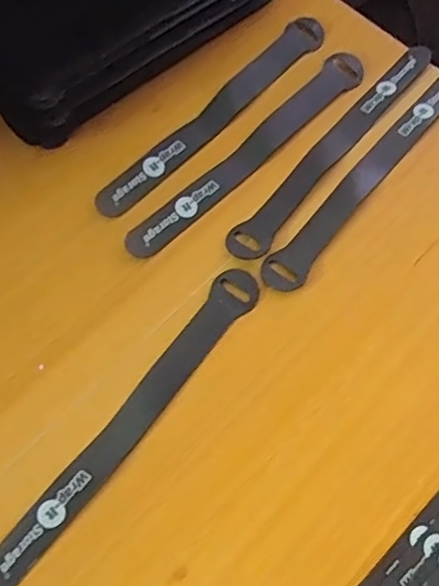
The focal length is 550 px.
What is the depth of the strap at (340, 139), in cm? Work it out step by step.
Endpoints: (431, 53), (233, 255)
Real size ~ 17.9 cm
Size in the image = sqrt((431 - 233)**2 + (255 - 53)**2) = 283 px
Depth = focal length * real size / size in the image = 550 * 17.9 / 283 = 34.8 cm
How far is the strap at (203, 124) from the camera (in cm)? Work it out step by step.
Endpoints: (99, 212), (319, 23)
Real size ~ 18.9 cm
Size in the image = sqrt((319 - 99)**2 + (212 - 23)**2) = 290 px
Depth = focal length * real size / size in the image = 550 * 18.9 / 290 = 35.8 cm
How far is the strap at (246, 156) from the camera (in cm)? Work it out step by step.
Endpoints: (133, 256), (358, 59)
Real size ~ 18.9 cm
Size in the image = sqrt((358 - 133)**2 + (256 - 59)**2) = 299 px
Depth = focal length * real size / size in the image = 550 * 18.9 / 299 = 34.8 cm
